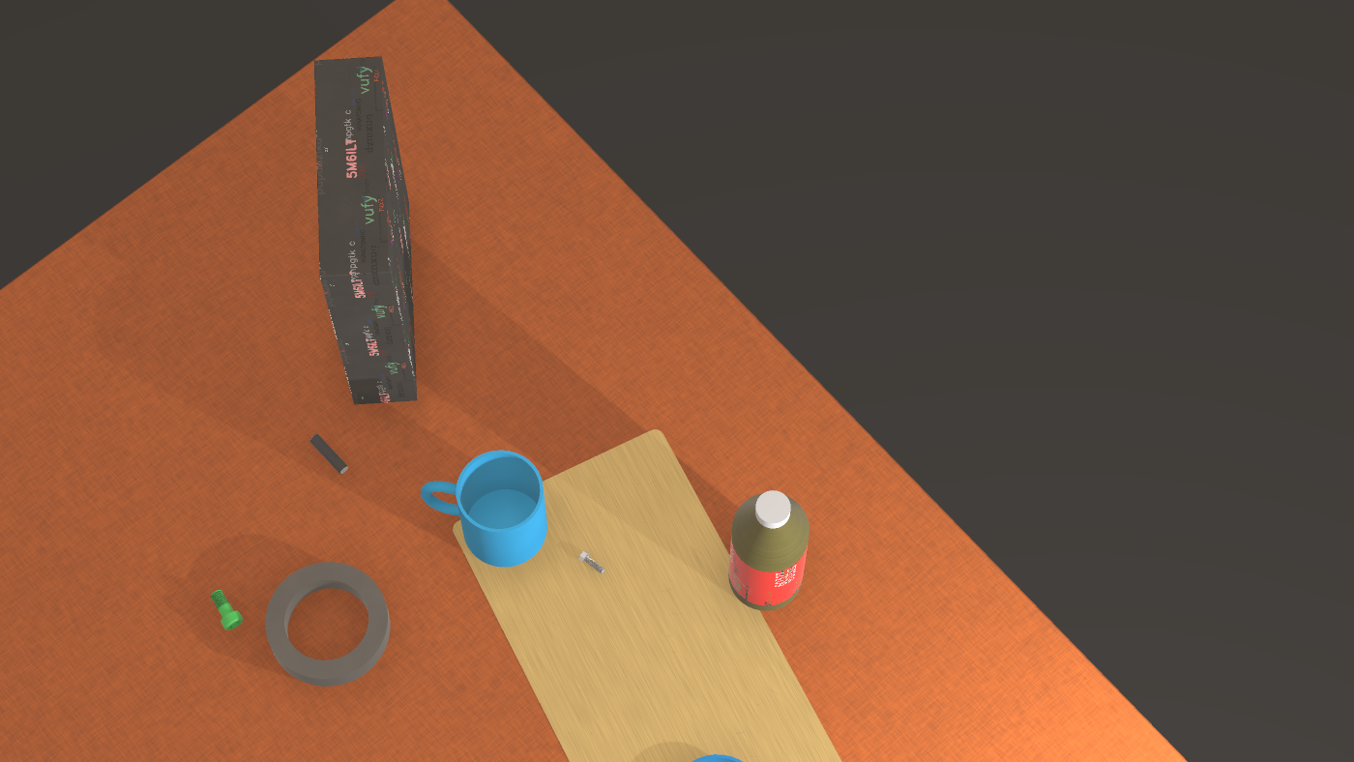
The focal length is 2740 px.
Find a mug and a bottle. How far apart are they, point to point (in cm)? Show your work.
Mug: at (496, 507), depth ~ 253.9 cm
Bottle: at (768, 550), depth ~ 237.8 cm
Difference in the image plane ~ 24.8 cm
Depth difference = 253.9 - 237.8 = 16.1 cm
Straight-line distance = sqrt(difference in the image plane**2 + depth difference**2) = sqrt(24.8**2 + 16.1**2) = 29.6 cm
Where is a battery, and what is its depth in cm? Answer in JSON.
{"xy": [329, 454], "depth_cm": 255.2}
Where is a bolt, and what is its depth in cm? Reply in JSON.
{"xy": [226, 611], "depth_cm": 248.7}
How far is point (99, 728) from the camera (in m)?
2.46
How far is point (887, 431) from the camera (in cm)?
348.7
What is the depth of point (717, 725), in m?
2.46
